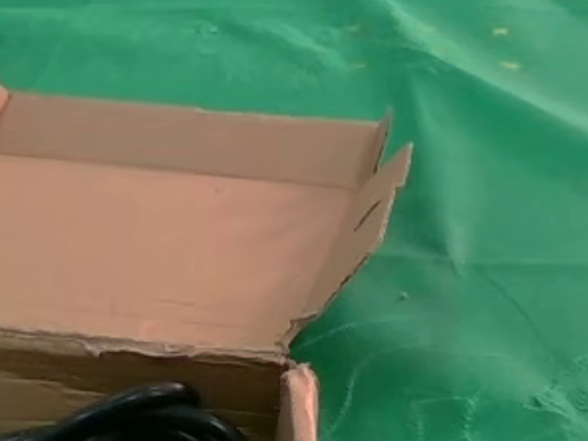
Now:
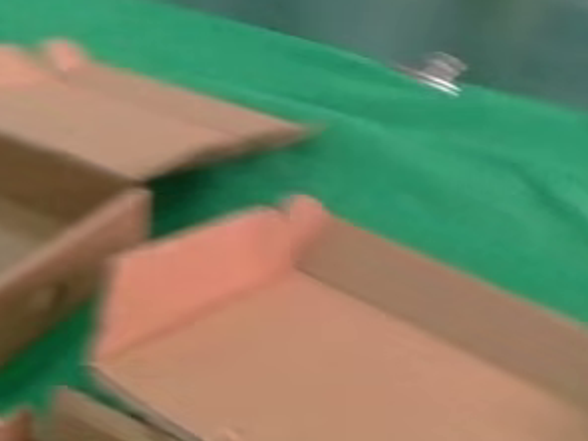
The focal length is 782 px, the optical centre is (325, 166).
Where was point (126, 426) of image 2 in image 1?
out of view
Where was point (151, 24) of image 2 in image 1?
out of view
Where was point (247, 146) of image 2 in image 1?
out of view
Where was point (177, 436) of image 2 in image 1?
out of view
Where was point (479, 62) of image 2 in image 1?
out of view
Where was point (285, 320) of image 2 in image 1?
out of view
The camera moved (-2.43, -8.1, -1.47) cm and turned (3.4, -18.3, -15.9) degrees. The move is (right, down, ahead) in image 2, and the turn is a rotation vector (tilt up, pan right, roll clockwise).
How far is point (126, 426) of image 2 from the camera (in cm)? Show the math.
Match in image 1: out of view, so can't triangulate
Depth ≈ 35.2 cm
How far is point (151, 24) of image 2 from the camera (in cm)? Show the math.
Match in image 1: out of view, so can't triangulate
Depth ≈ 86.9 cm
